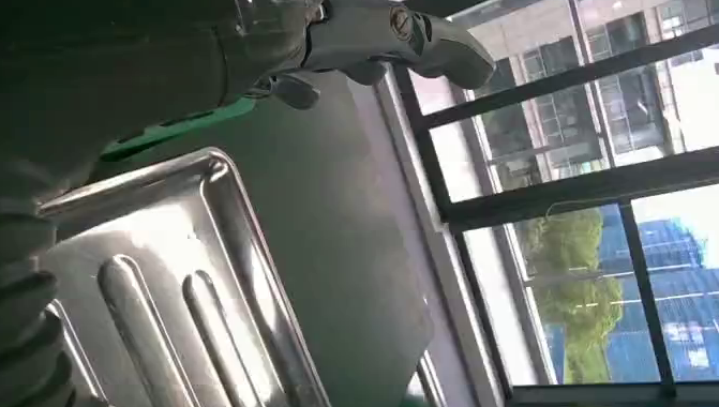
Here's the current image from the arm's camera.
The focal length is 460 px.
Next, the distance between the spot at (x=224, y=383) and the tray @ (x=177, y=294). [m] approximately 0.065 m
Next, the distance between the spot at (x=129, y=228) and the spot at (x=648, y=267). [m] approximately 2.492 m
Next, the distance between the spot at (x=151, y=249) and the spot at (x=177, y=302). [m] approximately 0.035 m
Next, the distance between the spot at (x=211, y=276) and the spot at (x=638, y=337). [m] approximately 2.608 m
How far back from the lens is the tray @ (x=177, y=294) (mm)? approximately 270 mm
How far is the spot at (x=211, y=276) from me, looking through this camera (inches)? approximately 11.4 in
